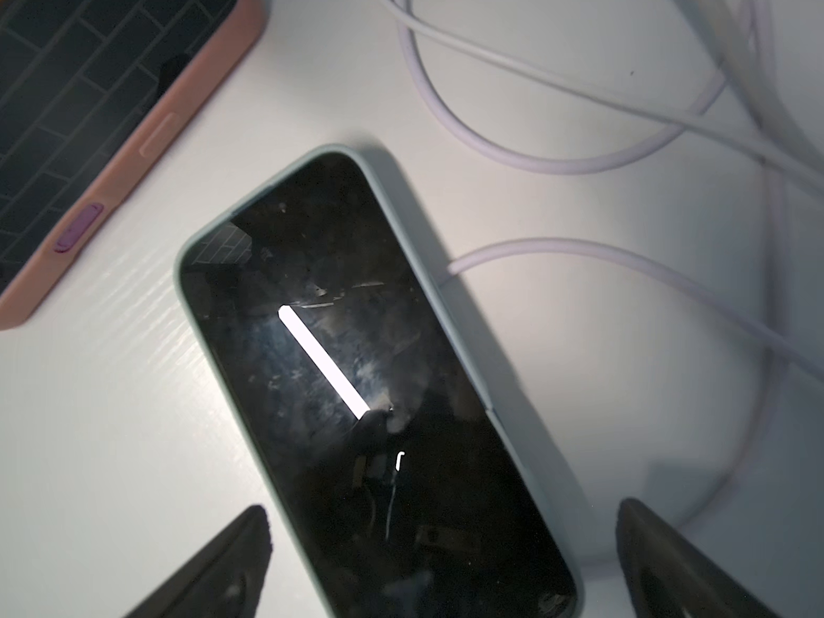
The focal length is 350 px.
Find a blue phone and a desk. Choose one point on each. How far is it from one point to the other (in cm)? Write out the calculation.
Blue phone: at (349, 342), depth ≈ 10.9 cm
Desk: at (86, 450), depth ≈ 12.6 cm
Offset across the image ≈ 10.5 cm
Depth offset = 12.6 − 10.9 = 1.7 cm
Distance = √(offset across the image² + depth offset²) = √(10.5² + 1.7²) = 10.6 cm
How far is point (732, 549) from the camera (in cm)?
10.7
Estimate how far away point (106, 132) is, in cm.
11.5
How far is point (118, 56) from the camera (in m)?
0.111
